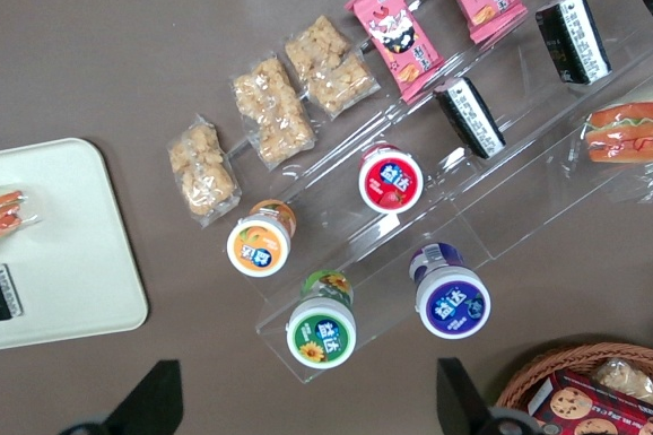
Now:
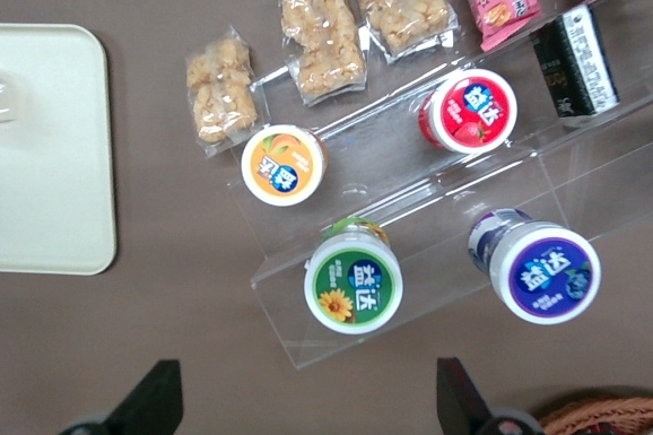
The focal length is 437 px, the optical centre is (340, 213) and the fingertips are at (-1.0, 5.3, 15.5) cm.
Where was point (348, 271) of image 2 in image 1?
[315, 328]
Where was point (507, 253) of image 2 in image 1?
[423, 296]
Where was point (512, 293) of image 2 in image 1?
[431, 322]
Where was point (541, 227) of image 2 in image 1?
[443, 274]
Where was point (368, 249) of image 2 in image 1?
[326, 312]
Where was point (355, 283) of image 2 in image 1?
[321, 335]
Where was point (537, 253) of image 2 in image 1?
[442, 294]
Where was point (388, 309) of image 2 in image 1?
[348, 348]
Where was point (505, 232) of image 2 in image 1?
[423, 275]
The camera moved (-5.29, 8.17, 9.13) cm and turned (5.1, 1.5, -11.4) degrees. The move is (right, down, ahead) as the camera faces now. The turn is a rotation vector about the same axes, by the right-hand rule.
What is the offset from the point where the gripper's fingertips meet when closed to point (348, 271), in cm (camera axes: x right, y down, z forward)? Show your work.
Same point in image 1: (315, 328)
Lens distortion: small
Corrected for the turn = (315, 328) rotated by (-5.1, -1.5, 11.4) degrees = (276, 362)
Shift in y = 362 - 271 = 91 px
Pixels from centre = 362 - 213 = 149 px
Depth = (focal length * move down - pixels from centre * move ahead) / shift = (437 * 8.17 - 149 * 9.13) / 91 = (3570.29 - 1360.37) / 91 = 2209.92 / 91 = 24.3 cm
Right of the camera = (x - centre x) * depth / focal length = (348 - 340) * 24.3 / 437 = 0.4 cm
Down from the camera = (y - centre y) * depth / focal length = (271 - 213) * 24.3 / 437 = 3.2 cm
Offset = (right, down, depth) - fingertips = (0.4, 3.2, 24.3) - (-1.0, 5.3, 15.5) = (1.4, -2.1, 8.8) cm
Is that point where the fingertips would close? no
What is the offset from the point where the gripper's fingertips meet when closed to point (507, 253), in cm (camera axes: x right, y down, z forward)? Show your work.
Same point in image 1: (423, 296)
Lens distortion: small
Corrected for the turn = (423, 296) rotated by (-5.1, -1.5, 11.4) degrees = (391, 350)
Shift in x = 391 - 507 = -116 px
Pixels from centre = 391 - 340 = 51 px
Depth = (focal length * move right - pixels from centre * move ahead) / shift = (437 * (-5.29) - 51 * 9.13) / (-116) = (-2311.73 - 465.63) / (-116) = -2777.36 / (-116) = 23.9 cm
Right of the camera = (x - centre x) * depth / focal length = (507 - 340) * 23.9 / 437 = 9.1 cm
Down from the camera = (y - centre y) * depth / focal length = (253 - 213) * 23.9 / 437 = 2.2 cm
Offset = (right, down, depth) - fingertips = (9.1, 2.2, 23.9) - (-1.0, 5.3, 15.5) = (10.1, -3.1, 8.4) cm
Is that point where the fingertips would close? no
